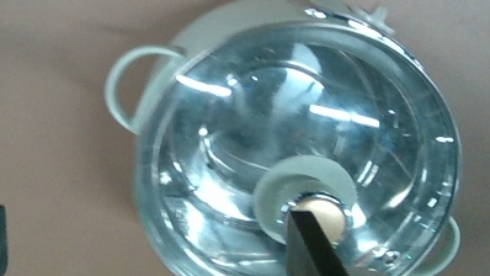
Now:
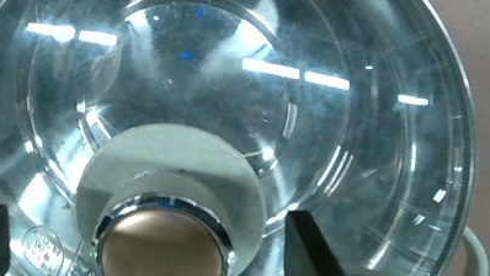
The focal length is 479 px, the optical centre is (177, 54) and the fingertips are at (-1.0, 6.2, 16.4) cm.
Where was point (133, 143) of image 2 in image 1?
[292, 165]
